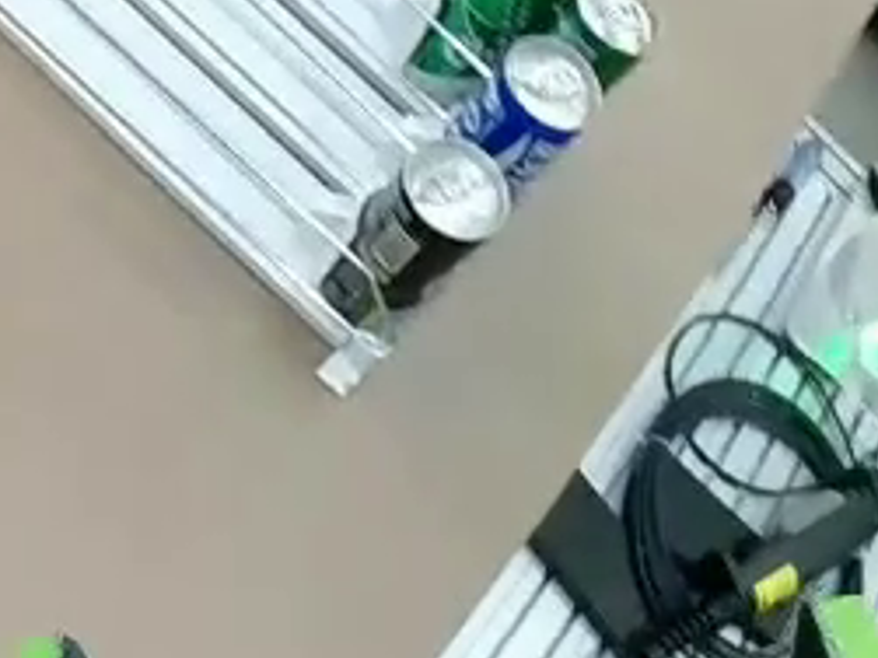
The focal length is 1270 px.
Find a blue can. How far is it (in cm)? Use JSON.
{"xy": [540, 96], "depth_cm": 58.6}
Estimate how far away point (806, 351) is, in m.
0.984
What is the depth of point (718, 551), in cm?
85.0
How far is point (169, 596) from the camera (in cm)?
56.8
